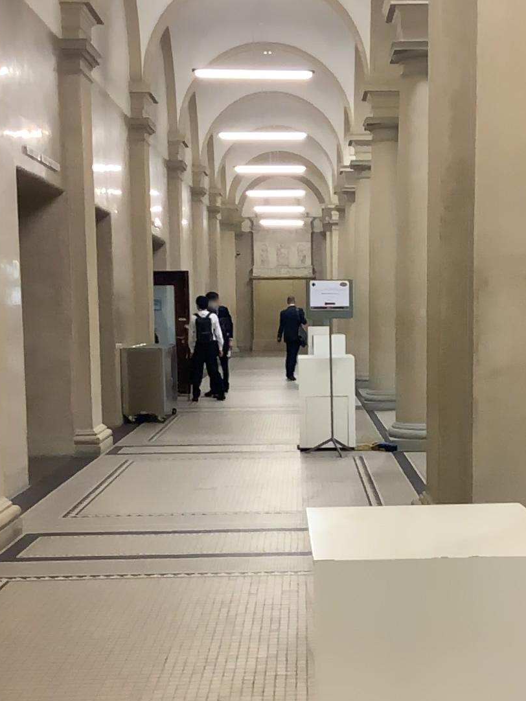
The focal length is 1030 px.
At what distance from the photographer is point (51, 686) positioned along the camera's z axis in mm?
4121

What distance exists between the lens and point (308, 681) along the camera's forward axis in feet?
7.60

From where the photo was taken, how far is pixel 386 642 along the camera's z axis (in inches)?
87.3

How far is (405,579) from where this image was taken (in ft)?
7.27

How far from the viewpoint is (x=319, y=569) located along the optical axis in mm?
2279
